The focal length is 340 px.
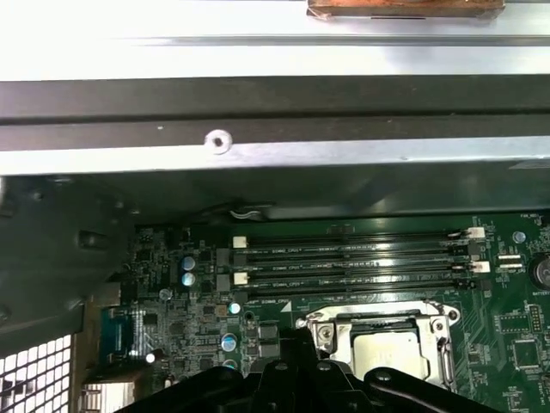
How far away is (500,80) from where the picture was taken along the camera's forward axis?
70 millimetres

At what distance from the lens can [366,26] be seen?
0.264 m

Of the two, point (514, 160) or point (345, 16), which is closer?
point (514, 160)

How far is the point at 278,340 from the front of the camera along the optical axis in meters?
0.198

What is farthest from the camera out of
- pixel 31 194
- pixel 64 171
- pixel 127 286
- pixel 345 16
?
pixel 345 16

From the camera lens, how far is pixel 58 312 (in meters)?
0.127

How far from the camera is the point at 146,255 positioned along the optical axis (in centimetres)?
20.7

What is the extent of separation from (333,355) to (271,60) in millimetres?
208

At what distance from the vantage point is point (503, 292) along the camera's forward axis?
0.706ft

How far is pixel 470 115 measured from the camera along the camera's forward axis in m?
0.070

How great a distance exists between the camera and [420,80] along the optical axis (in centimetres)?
6.9

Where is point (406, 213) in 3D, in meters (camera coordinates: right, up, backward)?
(0.082, -0.002, -0.213)

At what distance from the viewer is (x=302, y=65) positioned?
255mm

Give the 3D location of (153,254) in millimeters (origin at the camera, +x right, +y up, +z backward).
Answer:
(-75, -27, -208)

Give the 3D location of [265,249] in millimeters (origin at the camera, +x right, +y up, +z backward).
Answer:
(-6, -24, -210)

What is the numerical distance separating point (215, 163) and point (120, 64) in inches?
8.86

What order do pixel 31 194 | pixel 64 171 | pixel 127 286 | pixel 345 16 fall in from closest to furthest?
pixel 64 171 < pixel 31 194 < pixel 127 286 < pixel 345 16

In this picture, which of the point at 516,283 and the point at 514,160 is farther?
the point at 516,283

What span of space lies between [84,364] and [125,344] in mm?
26

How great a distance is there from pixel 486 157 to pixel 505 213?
184 mm

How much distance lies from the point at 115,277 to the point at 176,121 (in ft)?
0.531

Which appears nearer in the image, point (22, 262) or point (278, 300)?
point (22, 262)

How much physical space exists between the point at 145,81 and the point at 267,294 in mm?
161
